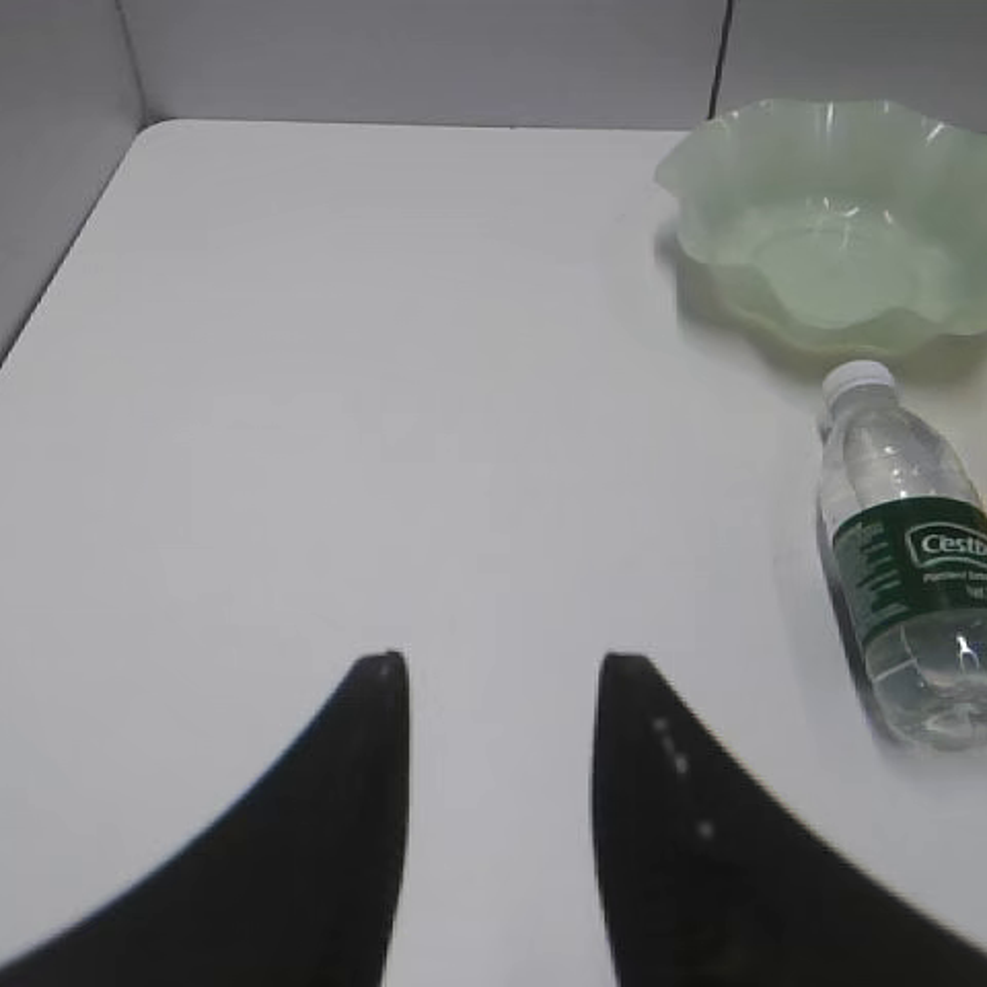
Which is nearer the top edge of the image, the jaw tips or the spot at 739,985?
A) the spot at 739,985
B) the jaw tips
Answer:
B)
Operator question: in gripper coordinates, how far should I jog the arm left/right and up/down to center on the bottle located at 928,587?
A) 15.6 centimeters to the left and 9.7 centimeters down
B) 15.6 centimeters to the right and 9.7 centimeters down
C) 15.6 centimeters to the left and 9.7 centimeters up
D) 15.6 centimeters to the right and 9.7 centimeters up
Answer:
B)
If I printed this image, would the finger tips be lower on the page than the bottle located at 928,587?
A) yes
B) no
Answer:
A)
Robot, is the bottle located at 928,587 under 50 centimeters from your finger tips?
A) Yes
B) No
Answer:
A)
